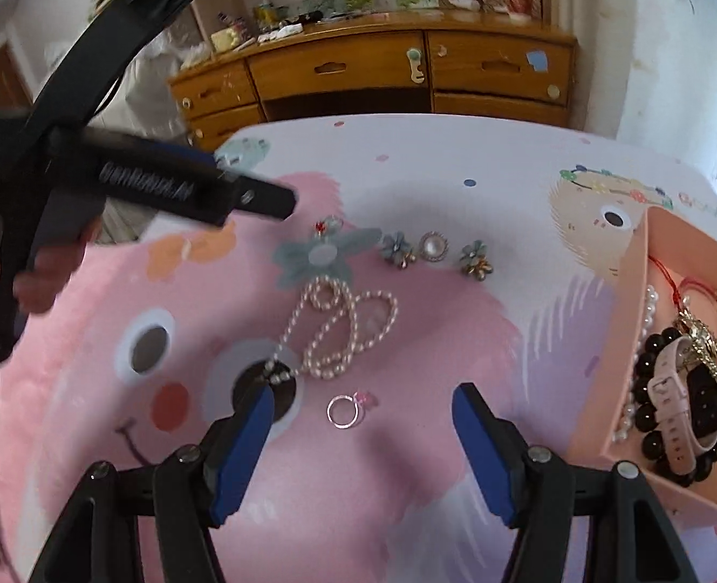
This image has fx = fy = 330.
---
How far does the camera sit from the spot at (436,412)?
6.1 inches
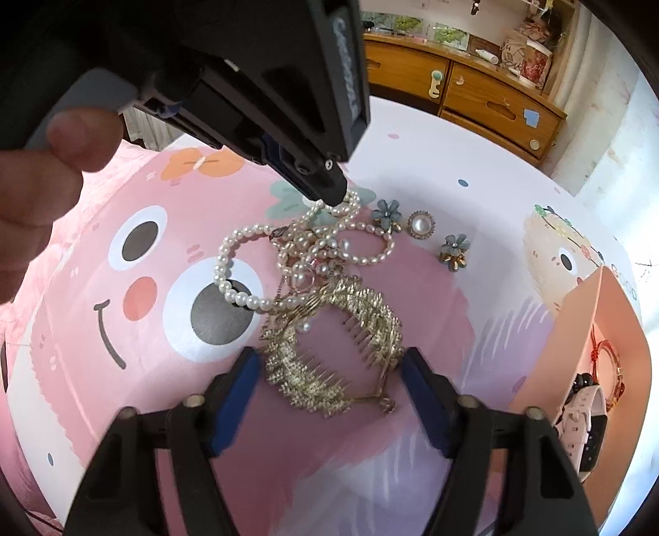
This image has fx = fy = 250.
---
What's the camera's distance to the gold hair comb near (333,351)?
5.0 inches
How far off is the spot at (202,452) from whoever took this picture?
2.0 inches
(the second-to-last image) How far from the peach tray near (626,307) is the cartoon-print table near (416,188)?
7.3 inches
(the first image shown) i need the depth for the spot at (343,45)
25.2 inches
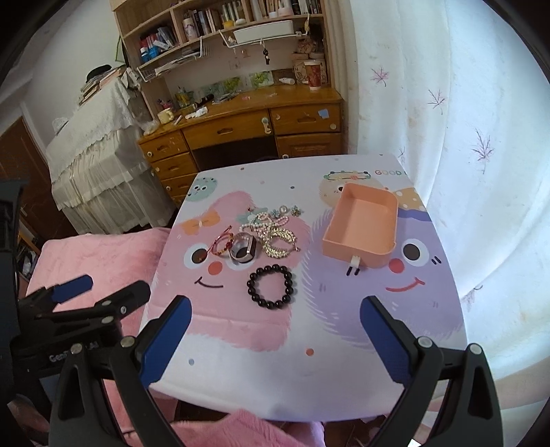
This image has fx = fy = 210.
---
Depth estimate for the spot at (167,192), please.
56.5 inches
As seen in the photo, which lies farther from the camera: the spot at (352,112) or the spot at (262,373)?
The spot at (352,112)
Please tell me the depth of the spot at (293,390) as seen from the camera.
10.4 inches
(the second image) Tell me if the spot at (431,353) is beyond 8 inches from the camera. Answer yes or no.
No
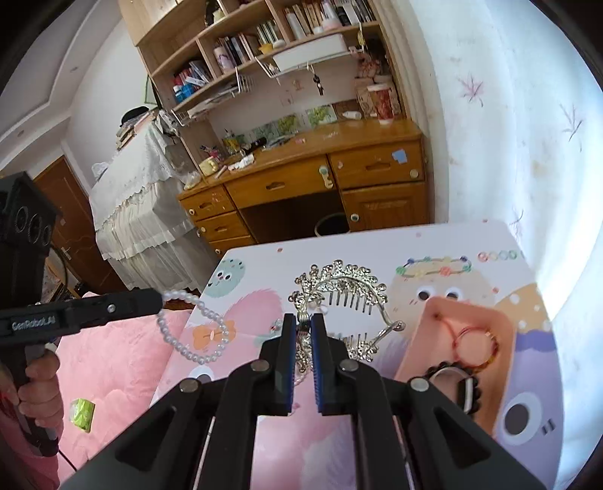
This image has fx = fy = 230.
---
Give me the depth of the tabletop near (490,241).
12.4 inches
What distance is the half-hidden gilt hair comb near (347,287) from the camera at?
5.7 inches
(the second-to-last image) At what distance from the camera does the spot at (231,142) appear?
40.5 inches
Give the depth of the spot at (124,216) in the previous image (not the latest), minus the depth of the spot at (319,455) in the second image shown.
51.3 inches
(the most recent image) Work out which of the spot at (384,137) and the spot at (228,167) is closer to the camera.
The spot at (384,137)
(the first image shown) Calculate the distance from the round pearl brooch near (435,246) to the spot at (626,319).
5.0 inches
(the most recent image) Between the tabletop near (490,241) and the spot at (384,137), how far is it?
20.7 inches
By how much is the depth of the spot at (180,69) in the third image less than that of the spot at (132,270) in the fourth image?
22.0 inches
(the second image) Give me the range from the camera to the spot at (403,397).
4.6 inches
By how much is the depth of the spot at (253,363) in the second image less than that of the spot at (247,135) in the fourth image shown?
47.0 inches
